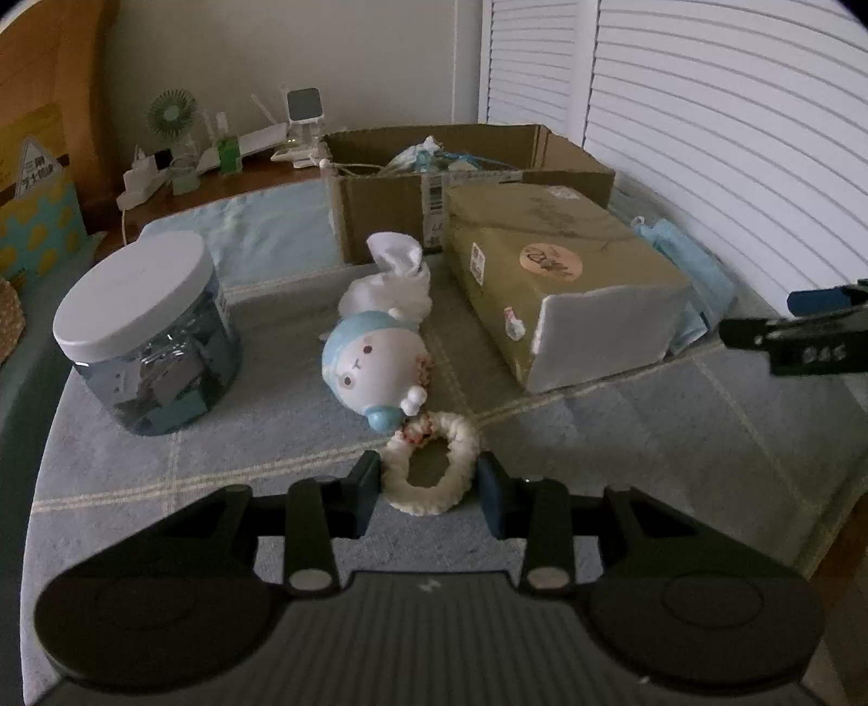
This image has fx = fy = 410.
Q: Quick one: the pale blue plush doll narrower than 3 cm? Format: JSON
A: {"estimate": false}
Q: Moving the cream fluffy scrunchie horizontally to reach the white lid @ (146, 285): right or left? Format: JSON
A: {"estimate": "left"}
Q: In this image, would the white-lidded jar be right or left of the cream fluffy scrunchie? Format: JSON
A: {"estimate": "left"}
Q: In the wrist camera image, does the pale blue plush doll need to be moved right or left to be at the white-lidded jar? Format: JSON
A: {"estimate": "left"}
